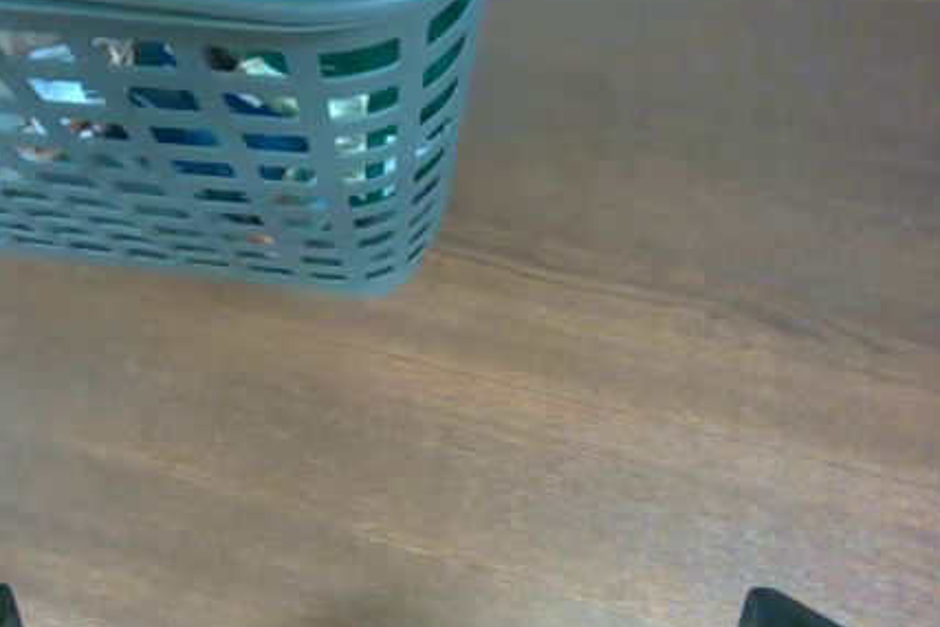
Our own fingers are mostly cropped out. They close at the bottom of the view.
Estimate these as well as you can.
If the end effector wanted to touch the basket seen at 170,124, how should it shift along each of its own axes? left: 80 millimetres, up: 41 millimetres, forward: 205 millimetres
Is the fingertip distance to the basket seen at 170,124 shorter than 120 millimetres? no
